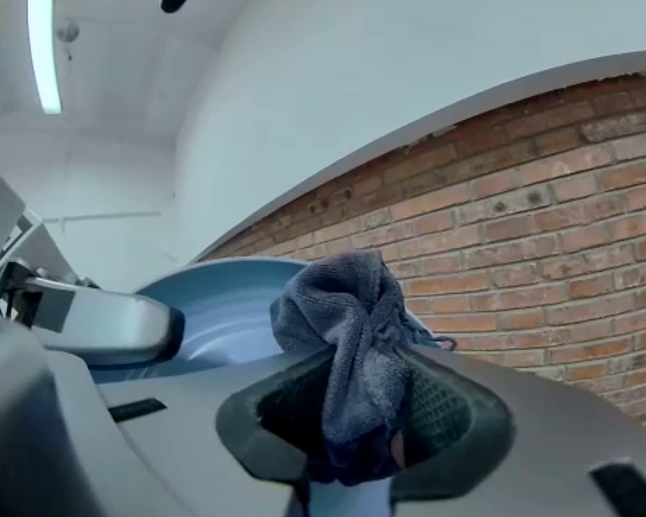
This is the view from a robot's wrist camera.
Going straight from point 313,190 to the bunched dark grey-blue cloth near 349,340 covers 86.4 centimetres.
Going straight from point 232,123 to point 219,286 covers 133.5 centimetres.
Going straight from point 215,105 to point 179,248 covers 193.4 centimetres.
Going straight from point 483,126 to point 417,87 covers 21.3 centimetres.
